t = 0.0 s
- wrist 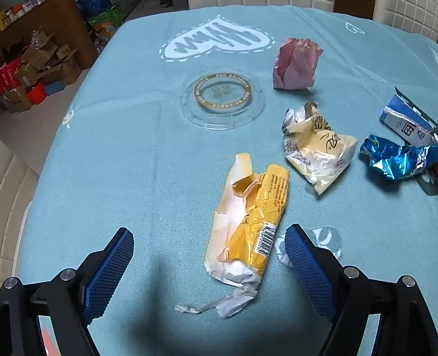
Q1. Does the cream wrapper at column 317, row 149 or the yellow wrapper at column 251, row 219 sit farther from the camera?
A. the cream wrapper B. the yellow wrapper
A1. A

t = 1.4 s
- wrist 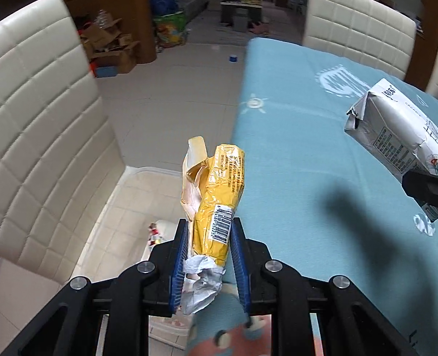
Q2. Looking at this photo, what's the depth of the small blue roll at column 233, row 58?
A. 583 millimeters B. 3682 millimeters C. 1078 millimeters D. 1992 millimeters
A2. D

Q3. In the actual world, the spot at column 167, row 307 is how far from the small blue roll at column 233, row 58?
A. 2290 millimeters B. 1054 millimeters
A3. A

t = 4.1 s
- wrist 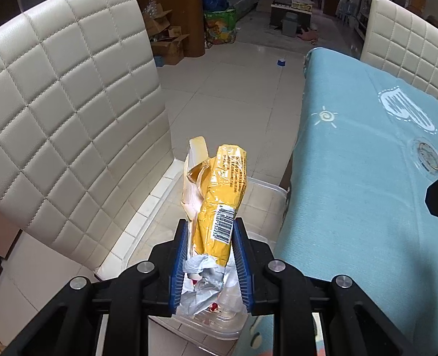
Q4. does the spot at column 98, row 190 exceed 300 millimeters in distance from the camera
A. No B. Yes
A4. B

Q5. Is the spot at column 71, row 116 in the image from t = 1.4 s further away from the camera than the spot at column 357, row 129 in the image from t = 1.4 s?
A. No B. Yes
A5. B

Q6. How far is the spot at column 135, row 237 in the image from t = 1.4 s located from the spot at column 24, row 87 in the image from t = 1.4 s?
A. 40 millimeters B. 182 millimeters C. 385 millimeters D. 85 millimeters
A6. C

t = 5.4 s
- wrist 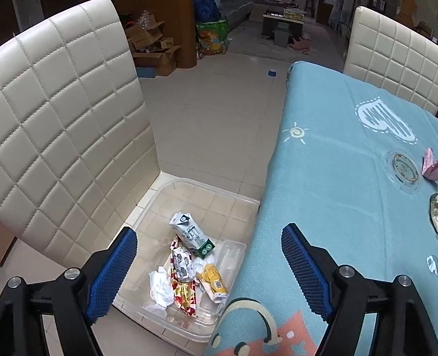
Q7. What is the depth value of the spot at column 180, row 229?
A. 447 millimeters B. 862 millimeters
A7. A

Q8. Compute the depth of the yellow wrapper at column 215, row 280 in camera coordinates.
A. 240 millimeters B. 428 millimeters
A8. B

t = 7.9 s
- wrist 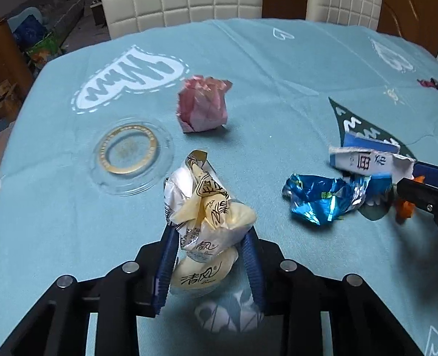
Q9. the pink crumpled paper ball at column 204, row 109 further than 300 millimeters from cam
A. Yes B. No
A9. B

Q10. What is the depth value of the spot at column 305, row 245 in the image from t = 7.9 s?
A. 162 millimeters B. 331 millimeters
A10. A

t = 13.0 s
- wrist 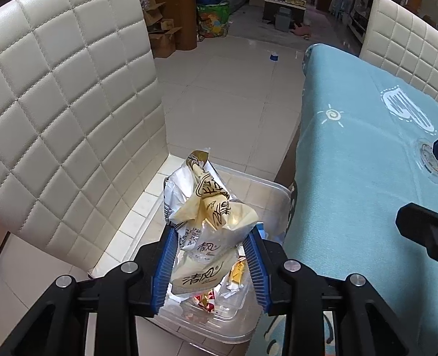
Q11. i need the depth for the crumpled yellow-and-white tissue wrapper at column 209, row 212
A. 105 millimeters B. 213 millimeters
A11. A

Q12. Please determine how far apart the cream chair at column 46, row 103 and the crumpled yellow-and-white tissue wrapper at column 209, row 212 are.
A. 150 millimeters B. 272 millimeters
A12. B

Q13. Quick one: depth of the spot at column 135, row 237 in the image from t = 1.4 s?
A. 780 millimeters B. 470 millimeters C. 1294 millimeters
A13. B

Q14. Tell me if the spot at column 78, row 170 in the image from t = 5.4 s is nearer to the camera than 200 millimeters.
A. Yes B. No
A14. B

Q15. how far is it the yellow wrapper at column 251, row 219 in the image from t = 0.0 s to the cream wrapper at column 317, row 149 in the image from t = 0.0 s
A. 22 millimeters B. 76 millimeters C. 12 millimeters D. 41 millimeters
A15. B

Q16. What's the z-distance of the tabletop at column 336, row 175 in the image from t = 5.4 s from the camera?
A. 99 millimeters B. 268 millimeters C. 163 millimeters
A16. B

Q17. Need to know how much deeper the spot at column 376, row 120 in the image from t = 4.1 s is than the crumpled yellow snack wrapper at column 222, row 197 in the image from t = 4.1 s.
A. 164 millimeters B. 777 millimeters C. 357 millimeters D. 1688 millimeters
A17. A

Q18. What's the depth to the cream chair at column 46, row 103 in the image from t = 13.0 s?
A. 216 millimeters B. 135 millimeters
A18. A

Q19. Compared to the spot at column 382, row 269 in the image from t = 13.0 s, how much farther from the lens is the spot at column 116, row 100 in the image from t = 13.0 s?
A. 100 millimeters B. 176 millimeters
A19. B

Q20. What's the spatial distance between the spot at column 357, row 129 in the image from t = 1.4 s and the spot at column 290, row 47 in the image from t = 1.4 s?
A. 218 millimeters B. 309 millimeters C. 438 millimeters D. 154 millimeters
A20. C

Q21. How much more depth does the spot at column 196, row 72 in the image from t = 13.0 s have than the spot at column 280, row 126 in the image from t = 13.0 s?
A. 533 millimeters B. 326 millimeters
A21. B

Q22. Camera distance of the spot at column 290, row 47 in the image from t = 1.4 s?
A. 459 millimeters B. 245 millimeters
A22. A

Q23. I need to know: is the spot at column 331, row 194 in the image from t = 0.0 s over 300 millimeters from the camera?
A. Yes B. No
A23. B

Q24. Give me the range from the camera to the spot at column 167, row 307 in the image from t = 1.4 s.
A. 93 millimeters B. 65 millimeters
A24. B

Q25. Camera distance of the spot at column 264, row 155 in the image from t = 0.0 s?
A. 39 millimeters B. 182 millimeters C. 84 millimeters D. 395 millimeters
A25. B

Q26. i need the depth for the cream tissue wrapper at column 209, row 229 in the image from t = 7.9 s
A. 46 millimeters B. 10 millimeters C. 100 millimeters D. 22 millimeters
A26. C

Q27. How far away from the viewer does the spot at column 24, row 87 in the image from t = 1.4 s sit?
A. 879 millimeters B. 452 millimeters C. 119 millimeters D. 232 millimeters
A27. D

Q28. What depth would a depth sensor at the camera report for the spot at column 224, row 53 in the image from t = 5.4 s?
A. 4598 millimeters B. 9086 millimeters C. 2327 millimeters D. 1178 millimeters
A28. C

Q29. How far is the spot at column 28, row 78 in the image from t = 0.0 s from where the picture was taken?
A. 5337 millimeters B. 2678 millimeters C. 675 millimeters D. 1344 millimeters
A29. D

